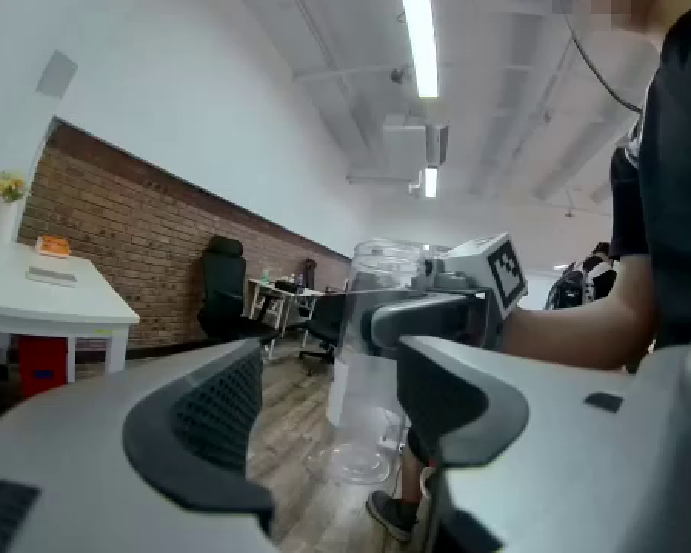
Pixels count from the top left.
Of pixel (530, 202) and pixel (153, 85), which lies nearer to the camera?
Pixel (153, 85).
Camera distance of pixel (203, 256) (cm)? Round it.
164 centimetres.
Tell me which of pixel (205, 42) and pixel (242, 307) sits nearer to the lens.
Pixel (205, 42).
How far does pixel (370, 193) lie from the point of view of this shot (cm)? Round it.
509 centimetres.
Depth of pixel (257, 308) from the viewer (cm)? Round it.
242 centimetres.
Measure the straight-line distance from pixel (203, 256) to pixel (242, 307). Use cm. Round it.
55 centimetres.
